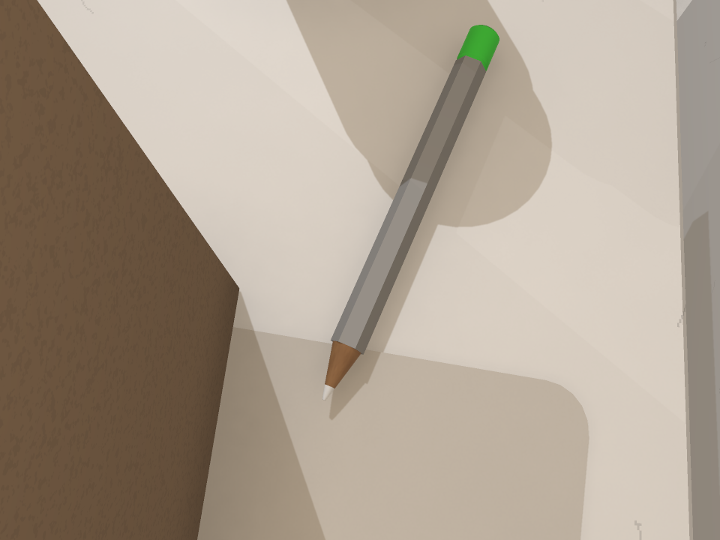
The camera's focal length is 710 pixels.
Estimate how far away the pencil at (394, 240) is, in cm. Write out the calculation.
Physical span ≈ 13.4 cm
Edge pixels: (324, 399), (489, 27)
Span in the image = √((489 - 324)² + (399 - 27)²) = 407 px
Distance = focal length · physical span / span in the image = 710 · 13.4 / 407 = 23.4 cm
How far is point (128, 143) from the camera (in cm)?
11.8
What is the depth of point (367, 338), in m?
0.215
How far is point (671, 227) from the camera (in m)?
0.233
